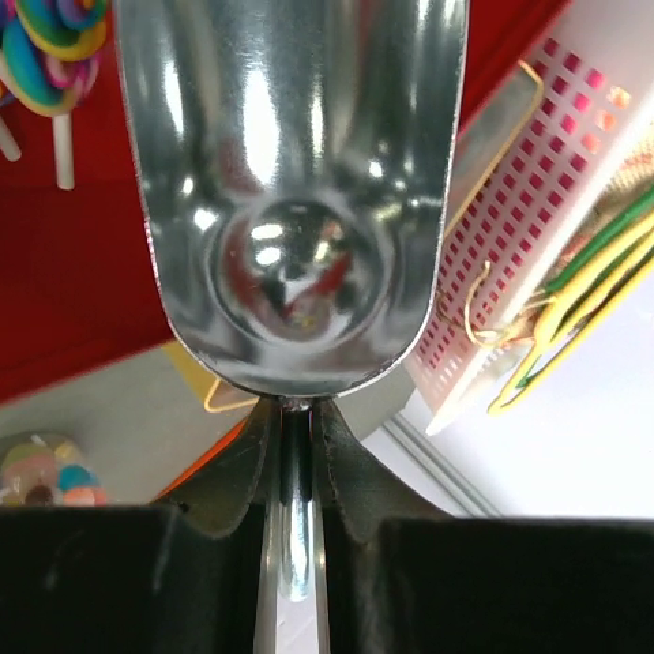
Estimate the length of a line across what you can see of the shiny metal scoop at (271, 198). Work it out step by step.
Real size ≈ 5.9 cm
Edge pixels: (143, 198), (443, 198)
Apparent size = 443 - 143 = 300 px
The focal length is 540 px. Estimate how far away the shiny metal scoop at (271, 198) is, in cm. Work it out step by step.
Depth = focal length * real size / apparent size = 540 * 5.9 / 300 = 10.6 cm
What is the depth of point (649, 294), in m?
0.495
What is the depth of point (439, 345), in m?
0.376
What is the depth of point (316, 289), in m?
0.112
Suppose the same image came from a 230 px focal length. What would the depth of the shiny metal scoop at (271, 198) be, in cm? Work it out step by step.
Depth = focal length * real size / apparent size = 230 * 5.9 / 300 = 4.5 cm
